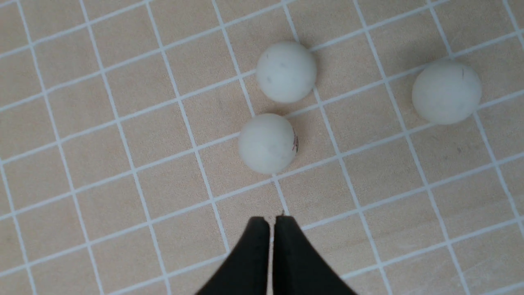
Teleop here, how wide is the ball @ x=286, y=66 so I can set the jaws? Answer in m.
0.038
